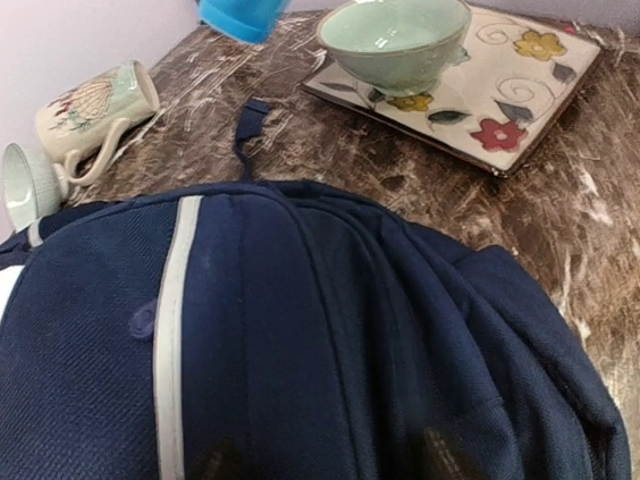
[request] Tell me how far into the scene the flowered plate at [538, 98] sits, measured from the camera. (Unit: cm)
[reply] 24.9 cm
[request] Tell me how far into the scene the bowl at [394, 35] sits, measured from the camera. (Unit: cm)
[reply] 29.9 cm
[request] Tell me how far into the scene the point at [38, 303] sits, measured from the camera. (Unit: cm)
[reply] 13.4 cm
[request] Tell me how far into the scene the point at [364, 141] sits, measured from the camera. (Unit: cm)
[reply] 29.2 cm
